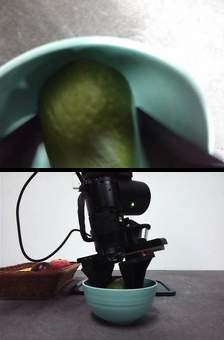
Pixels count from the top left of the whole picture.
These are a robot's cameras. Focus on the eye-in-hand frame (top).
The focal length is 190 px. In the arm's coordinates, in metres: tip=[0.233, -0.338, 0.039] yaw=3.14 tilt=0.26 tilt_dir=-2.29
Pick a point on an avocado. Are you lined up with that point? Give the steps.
Avocado: at (87, 112)
Going straight down, the gripper lands at: (92, 112)
Gap right in the image ≈ -0.009 m
Gap up in the image ≈ 0.014 m
Image right, in the arm's axes = (cos(yaw), sin(yaw)) = (cos(3.14), sin(3.14)) = (-1.000, 0.002)
Image up, in the arm's axes = (-sin(yaw), cos(yaw)) = (-0.002, -1.000)
Move = gap right · image right + gap up · image up = -0.009 · (-1.000, 0.002) + 0.014 · (-0.002, -1.000) = (0.009, -0.014) m
Goal = tip + move = (0.233, -0.338) + (0.009, -0.014) = (0.242, -0.352) m
Length of the move = √(0.009² + (-0.014)²) = 0.017 m
Lined up (within 0.02 m)? 0.017 < 0.02, so yes
